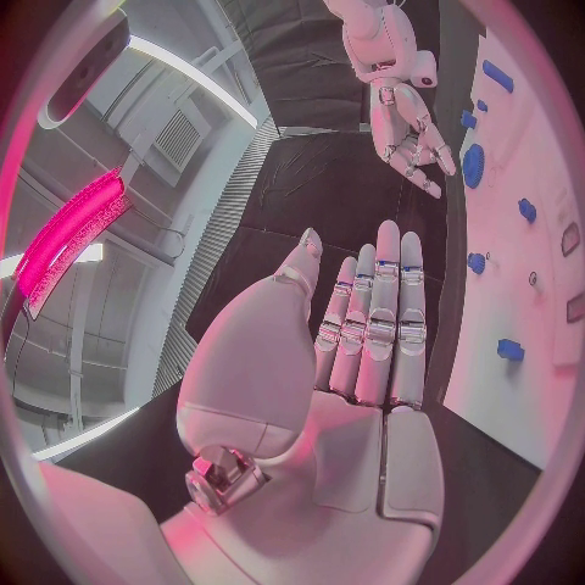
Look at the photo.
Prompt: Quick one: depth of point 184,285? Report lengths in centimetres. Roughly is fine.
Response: Approximately 137cm.

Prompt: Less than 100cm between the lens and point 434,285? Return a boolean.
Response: True

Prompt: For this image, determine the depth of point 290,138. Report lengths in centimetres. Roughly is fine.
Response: The camera is 123cm from point 290,138.

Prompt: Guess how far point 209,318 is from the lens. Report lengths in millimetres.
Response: Point 209,318 sits about 984mm away.

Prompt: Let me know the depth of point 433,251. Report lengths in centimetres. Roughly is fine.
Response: 59cm or so.

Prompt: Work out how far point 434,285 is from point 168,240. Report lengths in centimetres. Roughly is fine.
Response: Close to 247cm.

